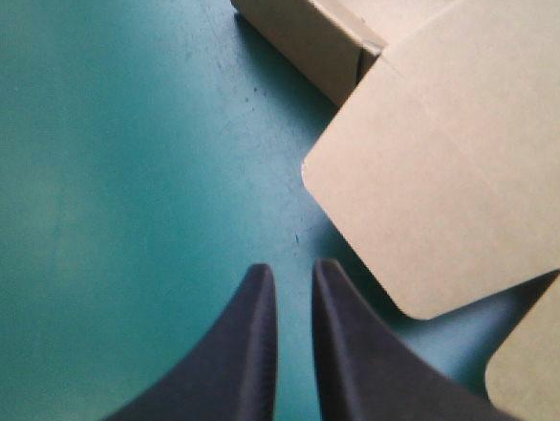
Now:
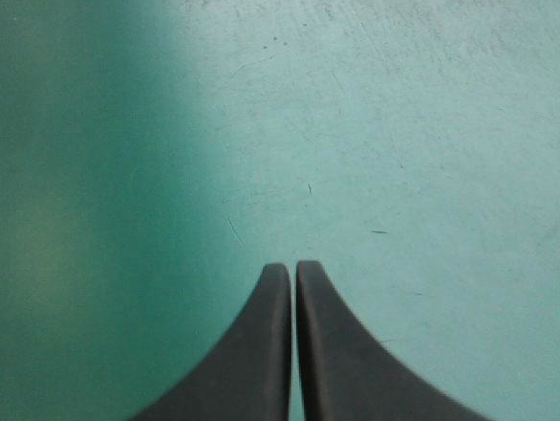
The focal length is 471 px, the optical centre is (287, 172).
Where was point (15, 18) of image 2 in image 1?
[19, 89]
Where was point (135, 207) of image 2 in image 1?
[155, 269]
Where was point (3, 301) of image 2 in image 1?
[63, 362]
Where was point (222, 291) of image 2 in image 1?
hidden
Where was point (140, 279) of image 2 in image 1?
[168, 333]
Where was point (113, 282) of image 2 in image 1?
[147, 337]
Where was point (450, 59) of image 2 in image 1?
hidden
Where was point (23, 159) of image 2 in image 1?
[54, 233]
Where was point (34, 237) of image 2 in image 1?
[78, 304]
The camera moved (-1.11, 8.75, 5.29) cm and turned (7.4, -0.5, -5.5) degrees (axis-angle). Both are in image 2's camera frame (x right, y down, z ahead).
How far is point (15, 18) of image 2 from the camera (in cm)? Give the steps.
Same point in image 1: (19, 89)
Lens distortion: small
Without the rotation = (19, 89) rotated by (-7.4, 0.5, 5.5) degrees = (35, 126)
Disparity in y = 126 - 18 = 108 px
Pixels from centre = 126 - 172 = -46 px
Depth = (focal length * move down - pixels from centre * move ahead) / disparity = (471 * 8.75 - (-46) * 5.29) / 108 = (4121.25 - (-243.34)) / 108 = 4364.59 / 108 = 40.4 cm
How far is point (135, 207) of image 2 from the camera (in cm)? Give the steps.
Same point in image 1: (155, 269)
Lens distortion: small
Without the rotation = (155, 269) rotated by (-7.4, 0.5, 5.5) degrees = (143, 321)
Disparity in y = 321 - 207 = 114 px
Pixels from centre = 321 - 172 = 149 px
Depth = (focal length * move down - pixels from centre * move ahead) / disparity = (471 * 8.75 - 149 * 5.29) / 114 = (4121.25 - 788.21) / 114 = 3333.04 / 114 = 29.2 cm
